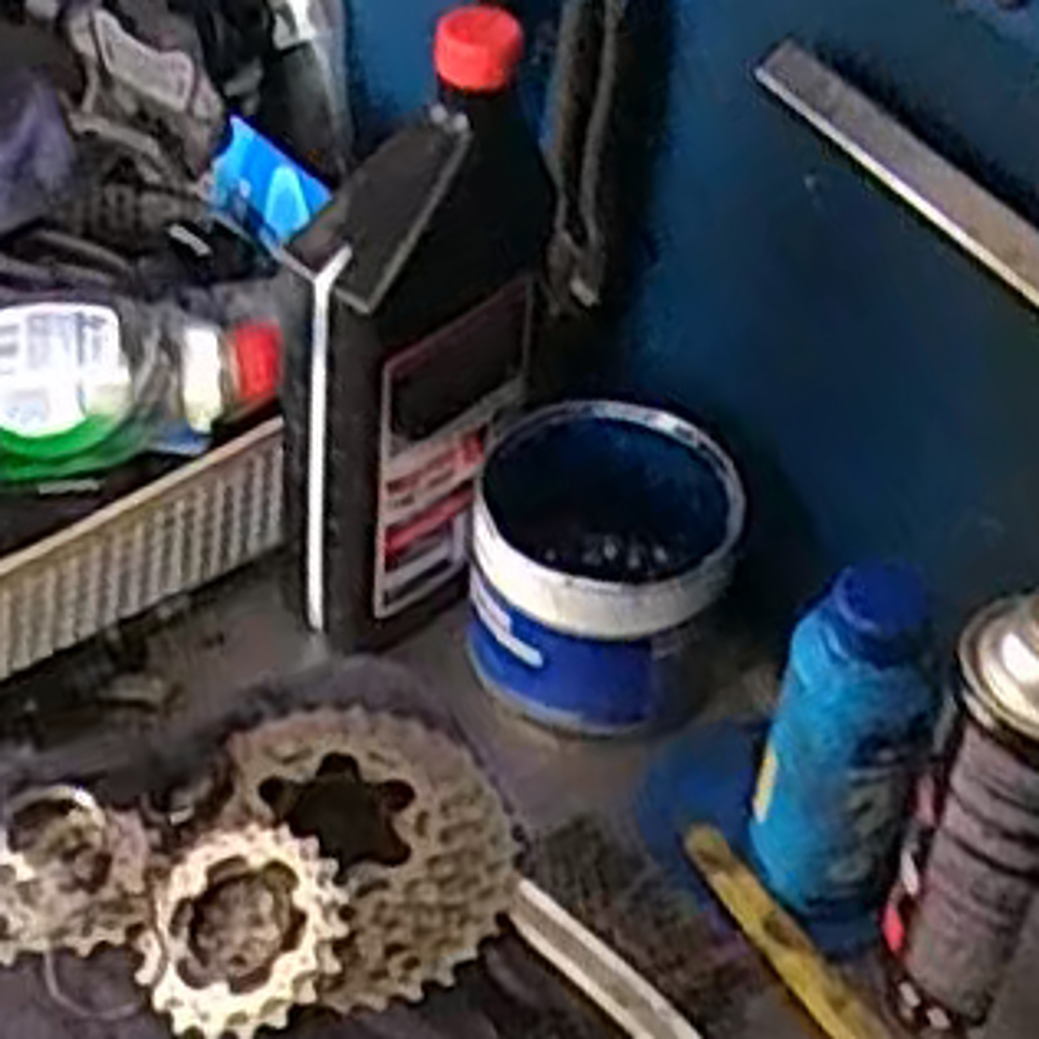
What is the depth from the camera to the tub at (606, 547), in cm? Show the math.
Opposite edges: (604, 399), (604, 739)
True size parallel to the image plane ≈ 13.6 cm
Size in pixels = 739 − 399 = 340 px
Focal length ≈ 1930 px
Distance = focal length × true size ÷ size in pixels = 1930 × 13.6 ÷ 340 = 77.2 cm
